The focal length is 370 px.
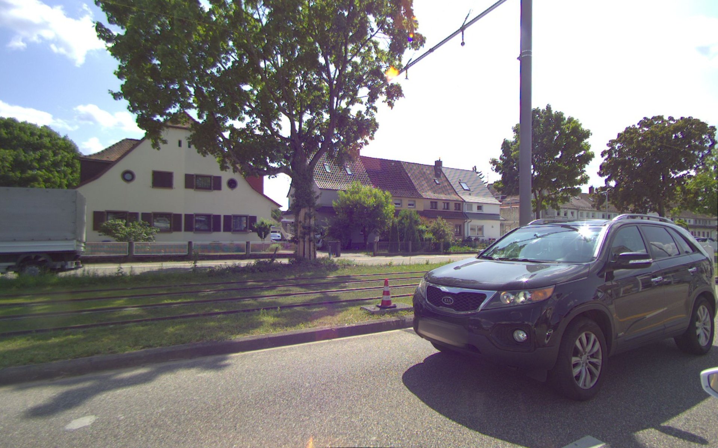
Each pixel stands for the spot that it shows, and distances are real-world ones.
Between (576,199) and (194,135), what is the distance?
6263 centimetres

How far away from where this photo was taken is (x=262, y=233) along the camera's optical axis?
27079 mm

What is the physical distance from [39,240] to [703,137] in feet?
145

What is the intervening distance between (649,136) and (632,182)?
170 inches

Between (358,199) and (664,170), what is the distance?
29450mm

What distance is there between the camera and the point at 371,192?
3397 cm

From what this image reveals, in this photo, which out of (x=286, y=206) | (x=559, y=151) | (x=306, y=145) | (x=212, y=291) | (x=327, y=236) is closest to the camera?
(x=212, y=291)

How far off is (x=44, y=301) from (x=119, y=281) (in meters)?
2.90

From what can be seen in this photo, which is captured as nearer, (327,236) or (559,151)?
(559,151)

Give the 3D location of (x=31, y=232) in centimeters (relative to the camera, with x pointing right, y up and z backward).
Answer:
(-1009, -16, -1125)

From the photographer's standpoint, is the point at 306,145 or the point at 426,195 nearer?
the point at 306,145

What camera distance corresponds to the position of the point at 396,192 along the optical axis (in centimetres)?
4075

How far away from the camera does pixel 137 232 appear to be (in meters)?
20.8

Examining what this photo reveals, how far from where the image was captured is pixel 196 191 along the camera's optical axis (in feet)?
86.5

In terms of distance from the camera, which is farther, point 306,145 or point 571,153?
point 571,153

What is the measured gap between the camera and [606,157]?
34.3m

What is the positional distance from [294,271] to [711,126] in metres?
38.4

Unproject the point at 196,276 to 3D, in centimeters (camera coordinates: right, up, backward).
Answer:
(-531, -153, -1185)

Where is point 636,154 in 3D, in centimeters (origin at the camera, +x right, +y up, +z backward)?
(2450, 619, -3281)

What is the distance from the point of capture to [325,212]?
3586 cm

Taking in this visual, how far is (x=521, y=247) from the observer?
539cm

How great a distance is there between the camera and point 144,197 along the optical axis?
81.2 ft

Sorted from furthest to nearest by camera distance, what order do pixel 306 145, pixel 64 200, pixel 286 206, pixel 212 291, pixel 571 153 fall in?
1. pixel 571 153
2. pixel 306 145
3. pixel 286 206
4. pixel 64 200
5. pixel 212 291
